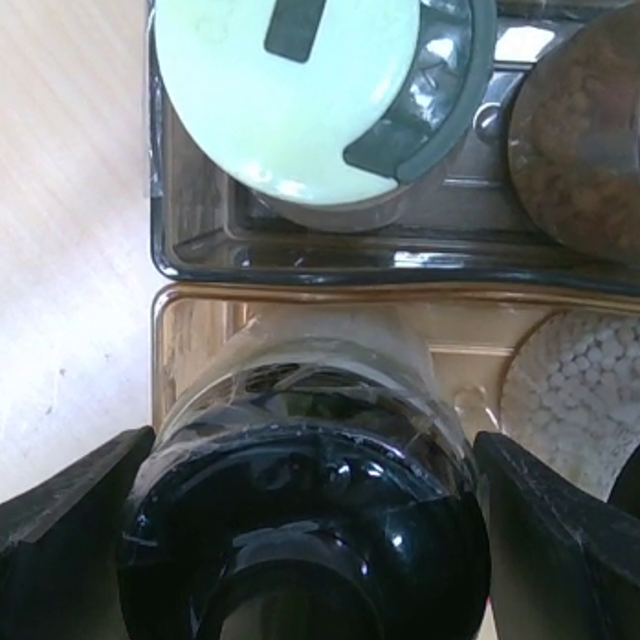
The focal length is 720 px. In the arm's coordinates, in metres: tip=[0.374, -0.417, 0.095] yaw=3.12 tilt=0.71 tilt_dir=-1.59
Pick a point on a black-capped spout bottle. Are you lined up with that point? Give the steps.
Black-capped spout bottle: pixel (297, 468)
Spot straight below the gripper: (316, 444)
Offset right in the image ≈ 0.000 m
Offset up in the image ≈ 0.008 m, after correcting for the viewing angle (in raw pixels, the point is below the landing spot)
Image right, in the arm's axes = (cos(yaw), sin(yaw)) = (cos(3.12), sin(3.12)) = (-1.000, 0.022)
Image up, in the arm's axes = (-sin(yaw), cos(yaw)) = (-0.022, -1.000)
Move = offset right × image right + offset up × image up = 0.000 × (-1.000, 0.022) + 0.008 × (-0.022, -1.000) = (0.000, -0.008) m
Target = tip + move = (0.374, -0.417) + (0.000, -0.008) = (0.374, -0.425) m
Length of the move = √(0.000² + (-0.008)²) = 0.008 m
Lined up (within 0.02 m)? 0.008 < 0.02, so yes
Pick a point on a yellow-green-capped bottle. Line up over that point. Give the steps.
Yellow-green-capped bottle: pixel (305, 44)
Spot straight below the gripper: (316, 444)
Offset right in the image ≈ 0.002 m
Offset up in the image ≈ 0.068 m
Image right, in the arm's axes = (cos(yaw), sin(yaw)) = (cos(3.12), sin(3.12)) = (-1.000, 0.022)
Image up, in the arm's axes = (-sin(yaw), cos(yaw)) = (-0.022, -1.000)
Move = offset right × image right + offset up × image up = 0.002 × (-1.000, 0.022) + 0.068 × (-0.022, -1.000) = (-0.003, -0.068) m
Target = tip + move = (0.374, -0.417) + (-0.003, -0.068) = (0.371, -0.485) m
Length of the move = √((-0.003)² + (-0.068)²) = 0.068 m
Lined up before moving (within 0.02 m)? 0.068 ≥ 0.02, so no
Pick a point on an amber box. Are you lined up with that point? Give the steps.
Amber box: pixel (195, 325)
Spot straight below the gripper: (316, 444)
Offset right in the image ≈ -0.027 m
Offset up in the image ≈ 0.023 m
Image right, in the arm's axes = (cos(yaw), sin(yaw)) = (cos(3.12), sin(3.12)) = (-1.000, 0.022)
Image up, in the arm's axes = (-sin(yaw), cos(yaw)) = (-0.022, -1.000)
Move = offset right × image right + offset up × image up = -0.027 × (-1.000, 0.022) + 0.023 × (-0.022, -1.000) = (0.026, -0.024) m
Target = tip + move = (0.374, -0.417) + (0.026, -0.024) = (0.400, -0.441) m
Length of the move = √(0.026² + (-0.024)²) = 0.035 m
Lined up (within 0.02 m)? 0.035 ≥ 0.02, so no
